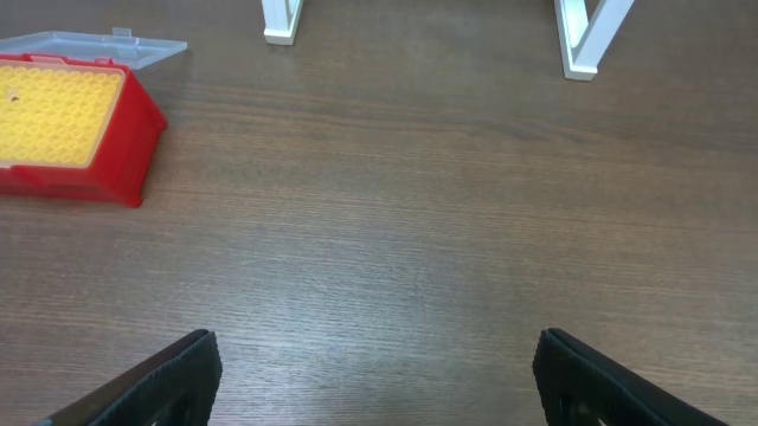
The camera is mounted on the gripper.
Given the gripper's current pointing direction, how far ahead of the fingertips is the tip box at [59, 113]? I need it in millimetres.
179 millimetres ahead.

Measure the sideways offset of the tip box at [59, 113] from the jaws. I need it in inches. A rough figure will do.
8 inches to the left.

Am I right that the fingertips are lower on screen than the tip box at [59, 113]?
Yes.

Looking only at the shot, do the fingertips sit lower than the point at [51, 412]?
No.

